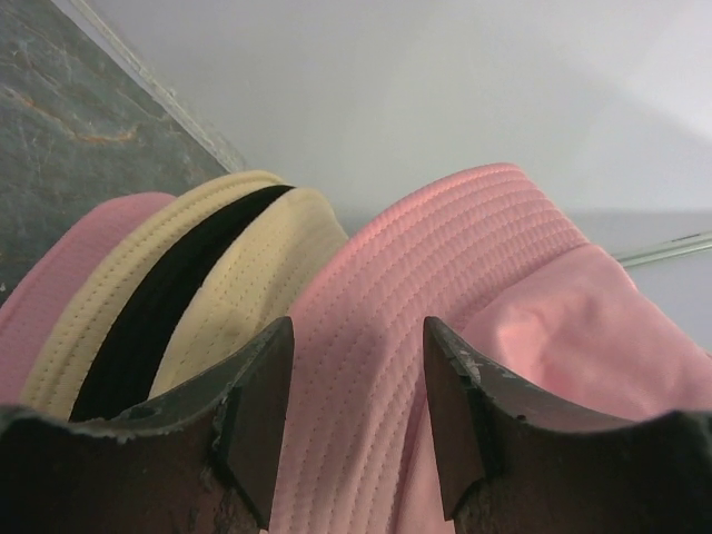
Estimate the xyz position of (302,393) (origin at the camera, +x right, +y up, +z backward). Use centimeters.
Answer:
(-2.0, -4.1, -14.0)

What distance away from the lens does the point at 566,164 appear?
0.64m

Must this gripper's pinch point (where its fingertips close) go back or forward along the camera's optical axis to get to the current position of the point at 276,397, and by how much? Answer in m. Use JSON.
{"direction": "back", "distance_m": 0.032}

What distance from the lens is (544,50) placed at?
1.558ft

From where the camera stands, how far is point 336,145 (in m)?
0.57

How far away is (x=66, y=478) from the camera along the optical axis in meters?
0.04

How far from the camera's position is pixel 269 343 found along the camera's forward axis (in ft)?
0.38

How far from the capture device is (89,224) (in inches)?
8.76

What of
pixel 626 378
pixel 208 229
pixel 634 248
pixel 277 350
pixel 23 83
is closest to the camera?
pixel 277 350

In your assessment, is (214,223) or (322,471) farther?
(214,223)

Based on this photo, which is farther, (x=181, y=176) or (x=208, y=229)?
(x=181, y=176)

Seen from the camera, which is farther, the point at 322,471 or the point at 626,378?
the point at 626,378

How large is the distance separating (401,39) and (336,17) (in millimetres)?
71

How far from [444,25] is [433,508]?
0.45 m

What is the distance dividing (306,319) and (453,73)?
43.6 centimetres

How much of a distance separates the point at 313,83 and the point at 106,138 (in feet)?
0.73

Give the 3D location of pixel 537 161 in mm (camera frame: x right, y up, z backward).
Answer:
(258, 154, -636)

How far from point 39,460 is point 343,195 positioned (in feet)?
2.09

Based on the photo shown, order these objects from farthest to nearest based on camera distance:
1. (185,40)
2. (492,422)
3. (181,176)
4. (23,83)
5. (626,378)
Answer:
(181,176) > (185,40) > (23,83) > (626,378) > (492,422)

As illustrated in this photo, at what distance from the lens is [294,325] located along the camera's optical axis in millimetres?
145

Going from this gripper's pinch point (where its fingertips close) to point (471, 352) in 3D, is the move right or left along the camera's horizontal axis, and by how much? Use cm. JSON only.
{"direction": "right", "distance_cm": 2.9}

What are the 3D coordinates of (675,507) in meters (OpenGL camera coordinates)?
(0.025, -0.020, -0.035)

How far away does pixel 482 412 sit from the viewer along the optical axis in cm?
7.7

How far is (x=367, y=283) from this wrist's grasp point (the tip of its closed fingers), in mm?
17

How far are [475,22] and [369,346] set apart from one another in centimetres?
41.9

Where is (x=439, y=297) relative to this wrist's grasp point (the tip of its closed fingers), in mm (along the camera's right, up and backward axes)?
(33, 7, -22)

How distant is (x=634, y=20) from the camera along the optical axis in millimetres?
452
